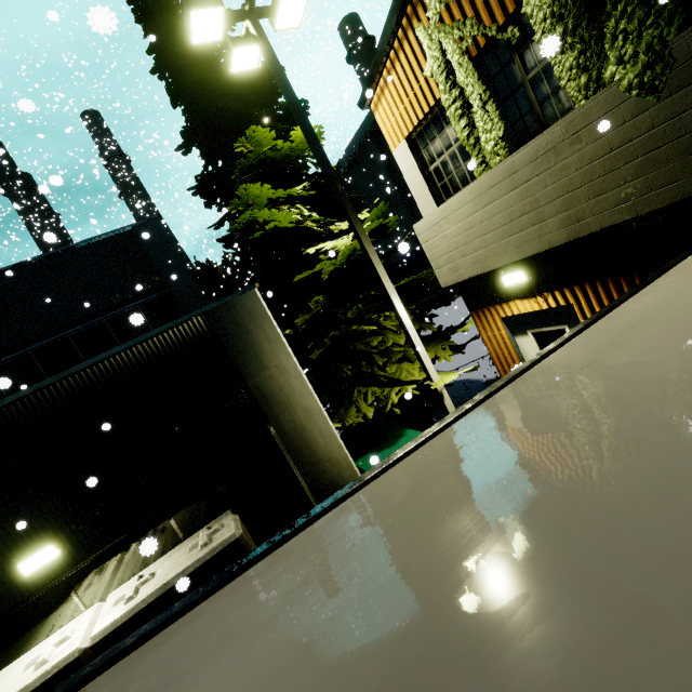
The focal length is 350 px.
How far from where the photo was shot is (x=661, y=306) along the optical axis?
5.98 ft

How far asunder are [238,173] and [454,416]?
8694 millimetres

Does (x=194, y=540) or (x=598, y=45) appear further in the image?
(x=194, y=540)

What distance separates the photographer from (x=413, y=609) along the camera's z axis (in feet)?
2.57

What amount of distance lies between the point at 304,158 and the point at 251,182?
5.05 feet

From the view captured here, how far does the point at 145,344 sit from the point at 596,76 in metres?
6.96

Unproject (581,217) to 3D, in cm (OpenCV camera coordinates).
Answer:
(322, -175, 474)

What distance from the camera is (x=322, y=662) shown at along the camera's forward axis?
759 millimetres

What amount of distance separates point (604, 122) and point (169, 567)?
22.1 feet

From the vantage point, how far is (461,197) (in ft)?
20.1

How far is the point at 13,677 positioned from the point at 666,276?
768 centimetres

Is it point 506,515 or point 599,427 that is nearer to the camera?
point 506,515

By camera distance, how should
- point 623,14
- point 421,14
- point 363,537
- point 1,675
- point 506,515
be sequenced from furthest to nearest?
point 421,14 > point 1,675 > point 623,14 > point 363,537 > point 506,515

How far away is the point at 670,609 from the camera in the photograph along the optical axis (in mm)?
578

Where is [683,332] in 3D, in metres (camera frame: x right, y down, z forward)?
(1.42, -0.06, 1.45)

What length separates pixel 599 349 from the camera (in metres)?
1.65

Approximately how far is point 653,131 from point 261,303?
5.57 metres

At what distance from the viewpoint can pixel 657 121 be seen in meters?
3.69

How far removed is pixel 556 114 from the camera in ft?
15.3

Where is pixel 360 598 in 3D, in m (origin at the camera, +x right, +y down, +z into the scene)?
(0.04, 0.64, 0.88)

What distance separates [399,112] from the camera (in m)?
6.58

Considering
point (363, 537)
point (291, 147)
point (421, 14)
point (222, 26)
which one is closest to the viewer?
point (363, 537)
